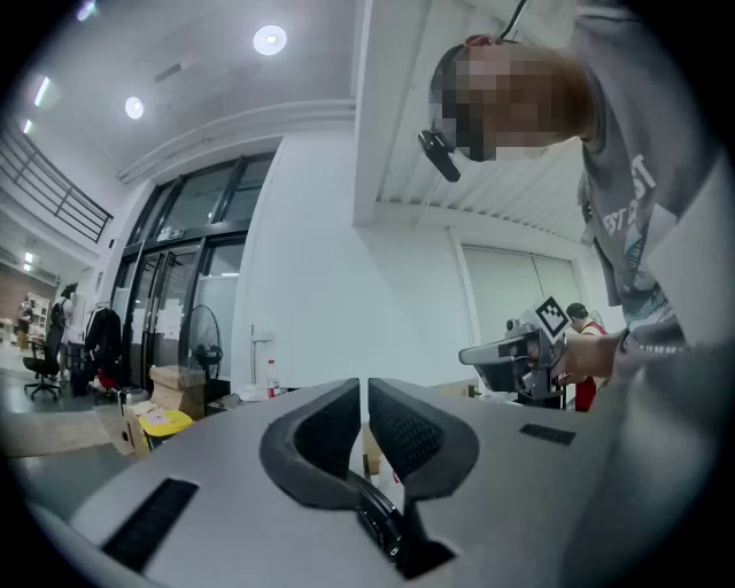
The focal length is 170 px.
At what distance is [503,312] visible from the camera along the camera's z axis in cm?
187.6

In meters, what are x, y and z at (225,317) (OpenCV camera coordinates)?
(-1.592, 0.262, 1.640)

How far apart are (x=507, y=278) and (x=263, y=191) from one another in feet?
11.225

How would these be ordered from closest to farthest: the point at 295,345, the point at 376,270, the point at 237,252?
the point at 295,345
the point at 376,270
the point at 237,252

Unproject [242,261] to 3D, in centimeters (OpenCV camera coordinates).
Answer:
(-123.7, -33.4, 150.9)

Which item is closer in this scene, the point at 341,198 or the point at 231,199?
the point at 341,198

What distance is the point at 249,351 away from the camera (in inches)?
50.53

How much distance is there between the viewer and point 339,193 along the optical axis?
1.856 metres

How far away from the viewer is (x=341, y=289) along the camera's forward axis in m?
1.560

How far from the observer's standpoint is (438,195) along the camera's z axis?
66.76 inches

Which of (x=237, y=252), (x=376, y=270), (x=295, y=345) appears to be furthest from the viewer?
(x=237, y=252)

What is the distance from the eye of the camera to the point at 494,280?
1.990 meters

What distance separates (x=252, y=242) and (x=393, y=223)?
1.530 meters

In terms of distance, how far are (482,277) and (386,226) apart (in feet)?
4.553

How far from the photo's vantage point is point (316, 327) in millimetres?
1445

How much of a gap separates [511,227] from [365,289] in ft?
7.873

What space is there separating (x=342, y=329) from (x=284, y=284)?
26.78 inches

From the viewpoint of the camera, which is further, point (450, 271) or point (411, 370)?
point (450, 271)

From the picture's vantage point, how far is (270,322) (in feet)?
4.603

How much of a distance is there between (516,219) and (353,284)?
104.11 inches

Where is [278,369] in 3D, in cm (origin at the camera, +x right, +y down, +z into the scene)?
(-74.2, 63.3, 130.8)

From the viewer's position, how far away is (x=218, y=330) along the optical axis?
1.578 meters

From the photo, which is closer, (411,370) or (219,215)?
(411,370)
